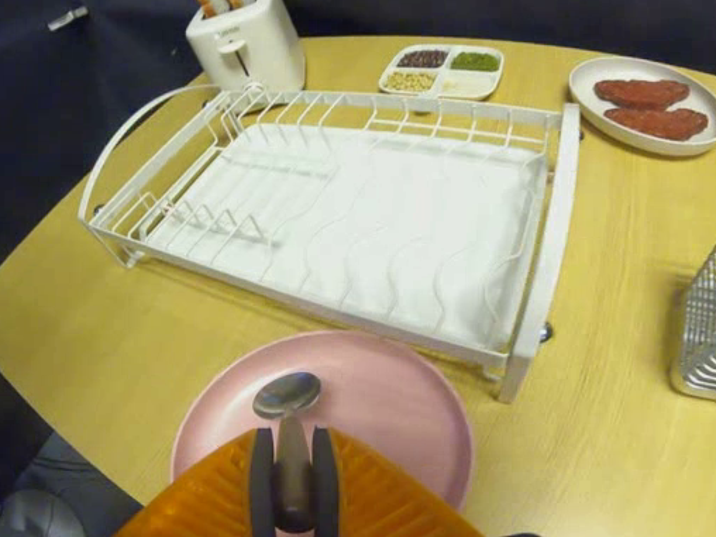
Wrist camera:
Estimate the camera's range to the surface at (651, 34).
21.2 inches
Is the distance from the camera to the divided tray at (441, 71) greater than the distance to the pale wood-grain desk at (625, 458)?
yes
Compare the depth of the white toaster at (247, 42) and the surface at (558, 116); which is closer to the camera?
the surface at (558, 116)
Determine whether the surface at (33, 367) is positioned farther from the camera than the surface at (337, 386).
yes
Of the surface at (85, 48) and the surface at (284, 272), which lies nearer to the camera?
the surface at (284, 272)
